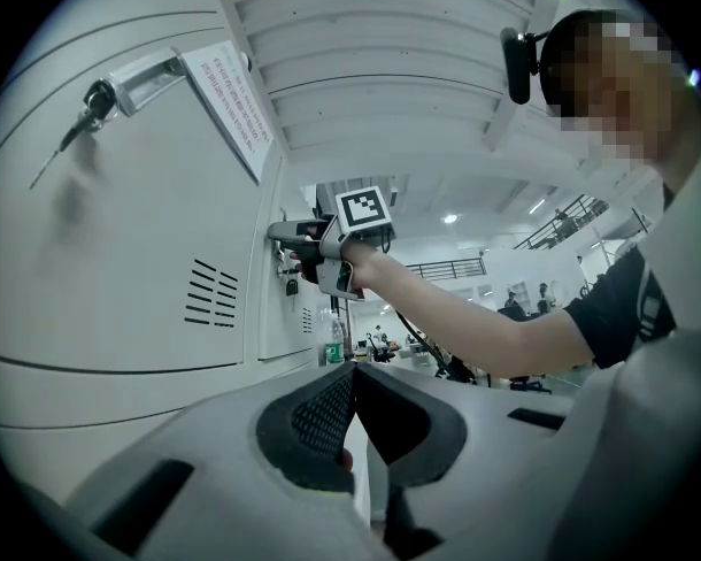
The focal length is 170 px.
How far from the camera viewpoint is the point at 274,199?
29.8 centimetres

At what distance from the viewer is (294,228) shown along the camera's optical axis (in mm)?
247

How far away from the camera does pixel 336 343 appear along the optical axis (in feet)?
1.979

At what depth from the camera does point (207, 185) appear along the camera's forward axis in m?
0.139

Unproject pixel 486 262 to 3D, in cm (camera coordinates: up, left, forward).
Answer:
(64.0, -505.6, 544.7)

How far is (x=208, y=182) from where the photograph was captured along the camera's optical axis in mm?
140

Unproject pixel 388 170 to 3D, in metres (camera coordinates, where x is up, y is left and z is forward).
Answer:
(0.889, -0.311, 1.242)

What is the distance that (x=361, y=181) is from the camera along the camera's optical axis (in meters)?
3.781

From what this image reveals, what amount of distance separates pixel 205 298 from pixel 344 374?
14.8 centimetres

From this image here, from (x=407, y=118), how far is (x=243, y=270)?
158.8cm

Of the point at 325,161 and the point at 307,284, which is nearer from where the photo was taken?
the point at 307,284

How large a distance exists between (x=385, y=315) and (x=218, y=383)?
6.107 m

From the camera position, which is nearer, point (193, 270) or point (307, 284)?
point (193, 270)

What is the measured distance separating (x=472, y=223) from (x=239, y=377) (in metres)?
6.886

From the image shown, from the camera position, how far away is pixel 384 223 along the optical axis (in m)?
0.213

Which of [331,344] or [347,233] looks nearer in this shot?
[347,233]

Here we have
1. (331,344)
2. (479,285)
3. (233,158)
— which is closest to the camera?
(233,158)

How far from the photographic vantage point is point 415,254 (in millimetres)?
5910

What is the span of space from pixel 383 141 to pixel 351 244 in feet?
4.576

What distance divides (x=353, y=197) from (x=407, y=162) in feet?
4.444

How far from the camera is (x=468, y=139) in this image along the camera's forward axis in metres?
1.049

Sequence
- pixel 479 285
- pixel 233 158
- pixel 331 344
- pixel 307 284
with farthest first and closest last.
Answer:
pixel 479 285 > pixel 331 344 > pixel 307 284 > pixel 233 158

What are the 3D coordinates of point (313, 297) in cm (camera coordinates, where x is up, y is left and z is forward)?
(-4.9, 11.0, 50.4)
